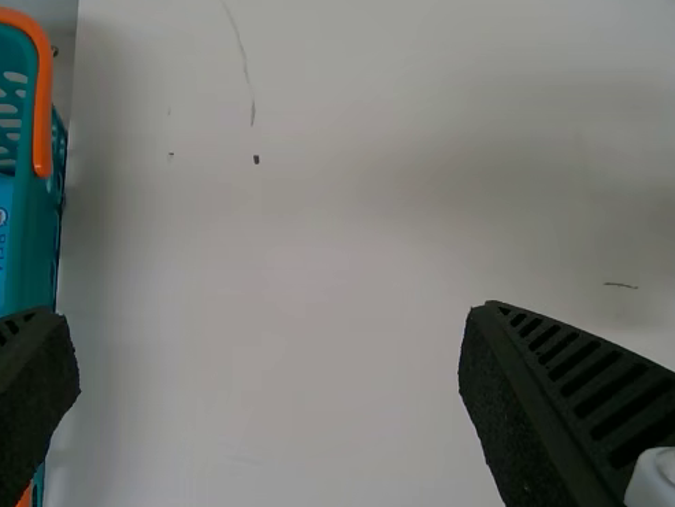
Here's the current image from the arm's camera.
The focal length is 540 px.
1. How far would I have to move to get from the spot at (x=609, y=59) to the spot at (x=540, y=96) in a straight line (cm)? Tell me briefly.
Best guess: 6.7 centimeters.
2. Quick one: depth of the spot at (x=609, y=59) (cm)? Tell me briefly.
Estimated at 41.5 centimeters.
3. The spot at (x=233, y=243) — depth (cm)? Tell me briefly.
34.2 centimeters.
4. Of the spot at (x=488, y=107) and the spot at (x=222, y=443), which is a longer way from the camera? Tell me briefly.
It's the spot at (x=488, y=107).
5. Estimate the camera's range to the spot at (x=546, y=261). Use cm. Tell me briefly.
Depth: 36.2 centimeters.
